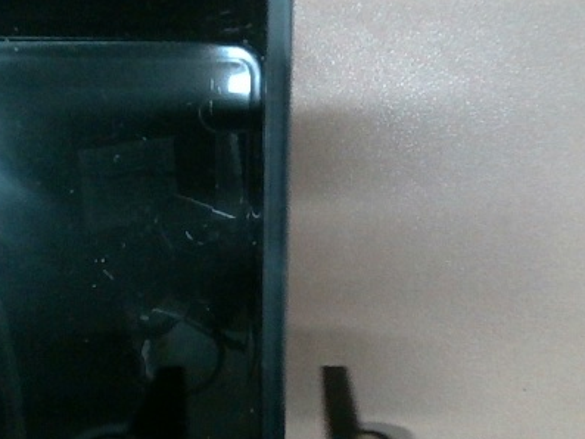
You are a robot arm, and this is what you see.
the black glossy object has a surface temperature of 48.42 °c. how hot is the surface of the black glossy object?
its surface is at 48.42 °c.
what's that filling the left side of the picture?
it's a shiny black tray or box-like thing with a raised rim.
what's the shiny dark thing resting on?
a pale beige surface
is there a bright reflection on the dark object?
yes, there's a bright glare spot near its upper corner.
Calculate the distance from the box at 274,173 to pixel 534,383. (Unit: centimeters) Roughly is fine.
16 centimeters
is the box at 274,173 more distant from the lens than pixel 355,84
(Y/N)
N
